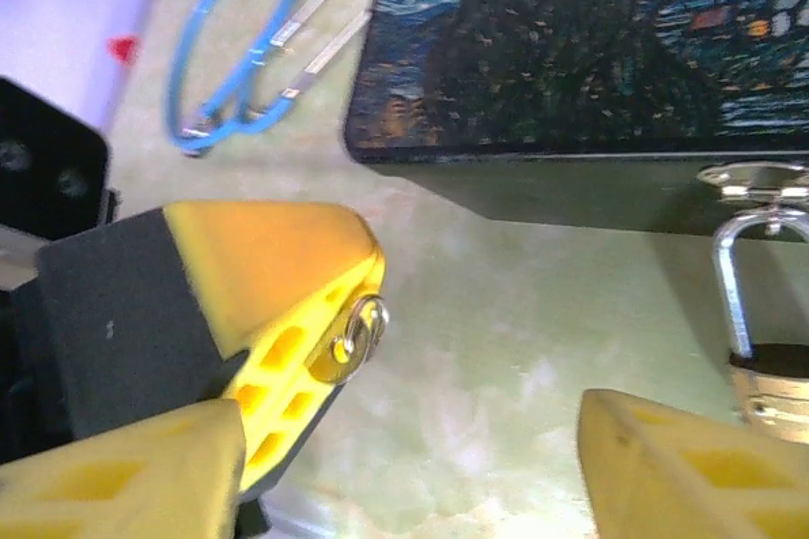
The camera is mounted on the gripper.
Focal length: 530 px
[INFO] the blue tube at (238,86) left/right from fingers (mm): 123 to the left
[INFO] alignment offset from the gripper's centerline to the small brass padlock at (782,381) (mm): 98 to the right, then 25 down
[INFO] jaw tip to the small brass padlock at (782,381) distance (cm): 10.8
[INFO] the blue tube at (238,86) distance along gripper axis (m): 0.327
